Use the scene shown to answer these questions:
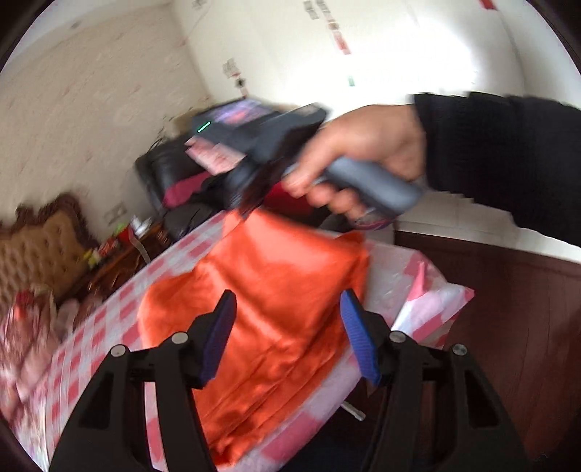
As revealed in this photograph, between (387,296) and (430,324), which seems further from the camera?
(430,324)

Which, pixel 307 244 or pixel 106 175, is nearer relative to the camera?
pixel 307 244

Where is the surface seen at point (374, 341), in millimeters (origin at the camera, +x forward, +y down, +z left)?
(76, 39, -33)

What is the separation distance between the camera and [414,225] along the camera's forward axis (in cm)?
108.3

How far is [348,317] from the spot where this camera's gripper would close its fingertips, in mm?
39

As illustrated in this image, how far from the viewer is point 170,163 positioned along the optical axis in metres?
1.118

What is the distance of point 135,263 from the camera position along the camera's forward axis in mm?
963

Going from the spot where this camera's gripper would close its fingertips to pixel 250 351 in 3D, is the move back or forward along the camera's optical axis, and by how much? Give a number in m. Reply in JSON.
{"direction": "forward", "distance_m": 0.040}

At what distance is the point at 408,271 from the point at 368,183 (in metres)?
0.114

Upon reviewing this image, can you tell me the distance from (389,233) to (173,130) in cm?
142.1

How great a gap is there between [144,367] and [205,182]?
1032 mm

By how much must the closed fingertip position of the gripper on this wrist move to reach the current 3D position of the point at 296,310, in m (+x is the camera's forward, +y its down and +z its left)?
(0.049, 0.024, -0.006)

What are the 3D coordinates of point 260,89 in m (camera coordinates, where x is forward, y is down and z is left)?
(1.174, -0.941, 0.178)

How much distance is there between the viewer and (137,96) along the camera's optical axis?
1109 millimetres

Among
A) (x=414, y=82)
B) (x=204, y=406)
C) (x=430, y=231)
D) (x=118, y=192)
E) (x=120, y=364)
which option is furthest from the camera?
(x=118, y=192)

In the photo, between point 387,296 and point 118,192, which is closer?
point 387,296

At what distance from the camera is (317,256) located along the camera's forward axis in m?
0.222

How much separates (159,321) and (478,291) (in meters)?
1.043

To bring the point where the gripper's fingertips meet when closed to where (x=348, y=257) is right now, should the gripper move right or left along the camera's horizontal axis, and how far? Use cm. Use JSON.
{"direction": "right", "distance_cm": 5.3}

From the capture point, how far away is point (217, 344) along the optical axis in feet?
0.278

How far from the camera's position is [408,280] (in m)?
0.200

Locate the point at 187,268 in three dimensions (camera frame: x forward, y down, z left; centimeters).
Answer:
(40.9, 5.7, 20.0)

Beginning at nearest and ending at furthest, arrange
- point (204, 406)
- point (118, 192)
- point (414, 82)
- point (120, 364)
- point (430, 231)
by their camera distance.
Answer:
point (120, 364)
point (204, 406)
point (414, 82)
point (430, 231)
point (118, 192)

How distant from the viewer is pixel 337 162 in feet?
0.528

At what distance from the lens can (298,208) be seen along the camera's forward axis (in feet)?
2.881

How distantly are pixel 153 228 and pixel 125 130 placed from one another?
83.1 centimetres

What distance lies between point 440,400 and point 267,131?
0.589 ft
